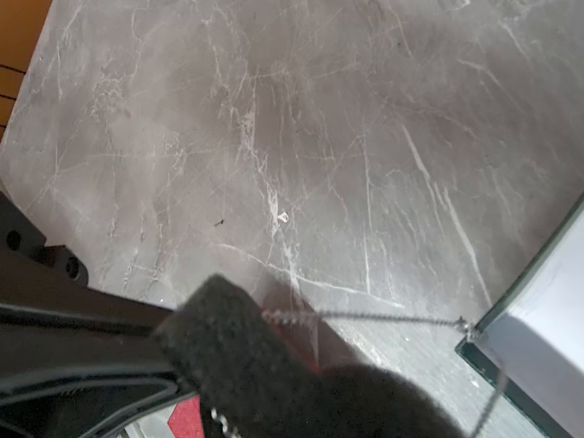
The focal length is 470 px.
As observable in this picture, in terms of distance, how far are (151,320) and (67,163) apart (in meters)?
0.393

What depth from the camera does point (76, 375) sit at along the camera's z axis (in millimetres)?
105

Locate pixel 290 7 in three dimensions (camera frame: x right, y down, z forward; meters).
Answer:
(-0.001, -0.131, 0.302)

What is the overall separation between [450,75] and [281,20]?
0.408 feet

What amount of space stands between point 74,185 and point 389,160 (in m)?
0.320

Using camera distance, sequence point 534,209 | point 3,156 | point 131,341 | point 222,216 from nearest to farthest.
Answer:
point 131,341 → point 534,209 → point 222,216 → point 3,156

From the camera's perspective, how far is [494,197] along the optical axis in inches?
8.82

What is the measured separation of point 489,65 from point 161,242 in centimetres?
25.4

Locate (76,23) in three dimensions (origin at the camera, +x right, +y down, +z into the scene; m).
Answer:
(-0.219, -0.186, 0.462)

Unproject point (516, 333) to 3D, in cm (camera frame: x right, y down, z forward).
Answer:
(10.1, 4.8, 21.6)

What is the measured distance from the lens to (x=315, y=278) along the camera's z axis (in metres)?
0.279

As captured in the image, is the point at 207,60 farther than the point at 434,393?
Yes

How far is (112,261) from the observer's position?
1.302ft

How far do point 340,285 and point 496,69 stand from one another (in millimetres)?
133

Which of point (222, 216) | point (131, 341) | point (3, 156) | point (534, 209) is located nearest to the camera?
point (131, 341)

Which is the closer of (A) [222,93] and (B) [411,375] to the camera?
(B) [411,375]

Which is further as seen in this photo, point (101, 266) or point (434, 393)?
point (101, 266)

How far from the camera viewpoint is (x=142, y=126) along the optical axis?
1.268 feet

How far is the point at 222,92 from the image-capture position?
0.335m

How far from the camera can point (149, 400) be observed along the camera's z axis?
0.122 m

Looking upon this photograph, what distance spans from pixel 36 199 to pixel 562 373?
1.568 ft

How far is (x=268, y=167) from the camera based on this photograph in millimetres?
305

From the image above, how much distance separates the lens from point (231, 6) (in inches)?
13.17
